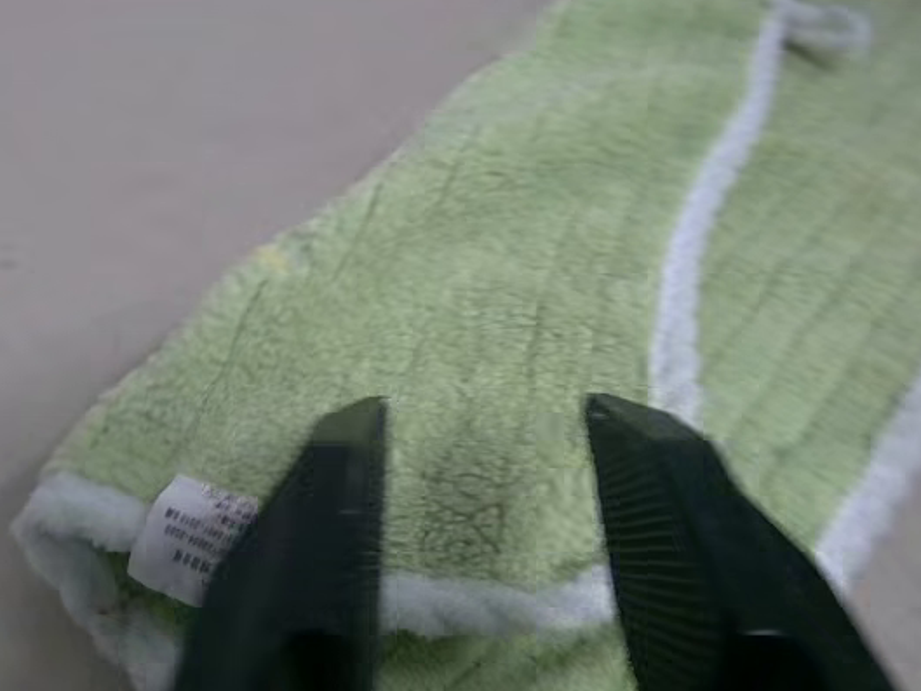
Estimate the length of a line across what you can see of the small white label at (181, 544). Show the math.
Physical size ≈ 1.8 cm
Edges: (153, 589), (218, 488)
Size in the image = √((218 - 153)² + (589 - 488)²) = 120 px
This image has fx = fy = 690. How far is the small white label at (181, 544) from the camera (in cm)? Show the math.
Distance = focal length × physical size / size in the image = 690 × 1.8 / 120 = 10.3 cm
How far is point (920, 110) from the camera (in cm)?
18.8
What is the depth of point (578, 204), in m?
0.15
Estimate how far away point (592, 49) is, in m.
0.18
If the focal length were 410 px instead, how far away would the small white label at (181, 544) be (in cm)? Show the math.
Distance = focal length × physical size / size in the image = 410 × 1.8 / 120 = 6.2 cm
